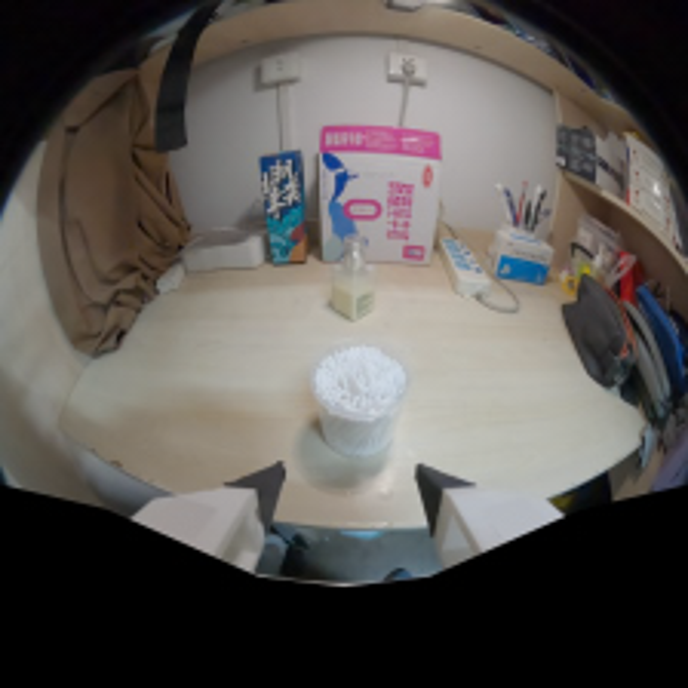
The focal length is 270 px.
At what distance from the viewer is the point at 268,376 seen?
30.9 cm

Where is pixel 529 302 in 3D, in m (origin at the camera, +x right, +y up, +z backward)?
(0.366, 0.086, -0.433)

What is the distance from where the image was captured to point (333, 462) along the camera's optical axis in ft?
0.75

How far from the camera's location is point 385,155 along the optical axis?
37.2 cm

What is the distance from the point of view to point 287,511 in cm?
19.3

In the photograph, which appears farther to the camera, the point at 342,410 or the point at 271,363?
the point at 271,363

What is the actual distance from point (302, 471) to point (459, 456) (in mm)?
149

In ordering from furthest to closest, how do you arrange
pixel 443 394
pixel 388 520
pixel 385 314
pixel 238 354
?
pixel 385 314, pixel 238 354, pixel 443 394, pixel 388 520

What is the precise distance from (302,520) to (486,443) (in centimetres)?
19.2

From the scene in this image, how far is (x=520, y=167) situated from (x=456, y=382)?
62.2 cm

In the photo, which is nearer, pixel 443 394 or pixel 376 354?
pixel 376 354

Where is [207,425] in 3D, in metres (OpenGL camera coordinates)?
(-0.148, -0.086, -0.255)

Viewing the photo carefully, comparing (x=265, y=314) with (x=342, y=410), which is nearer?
(x=342, y=410)

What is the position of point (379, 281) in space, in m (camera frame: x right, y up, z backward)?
(0.063, 0.117, -0.472)

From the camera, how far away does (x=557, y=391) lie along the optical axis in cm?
27.4

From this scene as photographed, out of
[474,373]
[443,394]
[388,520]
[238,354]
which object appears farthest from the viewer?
[238,354]

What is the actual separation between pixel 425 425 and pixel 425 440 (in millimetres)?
18

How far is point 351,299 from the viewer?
358 millimetres

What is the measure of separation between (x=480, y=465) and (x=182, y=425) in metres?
0.32

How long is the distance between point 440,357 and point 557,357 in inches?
8.30

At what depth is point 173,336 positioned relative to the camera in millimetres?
368

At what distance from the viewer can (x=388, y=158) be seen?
375 millimetres

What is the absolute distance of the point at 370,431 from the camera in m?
0.20
